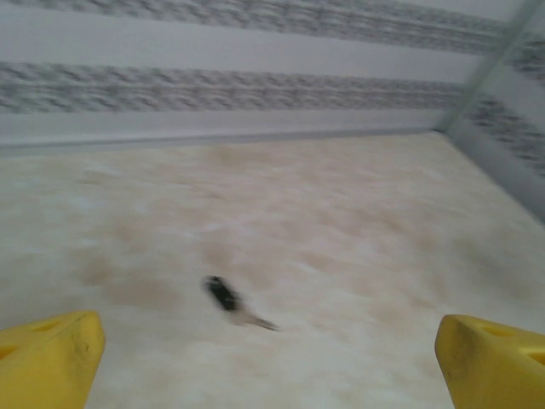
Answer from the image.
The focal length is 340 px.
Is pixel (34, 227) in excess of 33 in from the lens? No.
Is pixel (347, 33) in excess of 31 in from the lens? No.
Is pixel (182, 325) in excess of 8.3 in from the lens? Yes.
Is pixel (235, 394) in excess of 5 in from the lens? Yes.
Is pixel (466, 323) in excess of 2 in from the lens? Yes.
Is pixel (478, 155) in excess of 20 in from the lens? Yes.
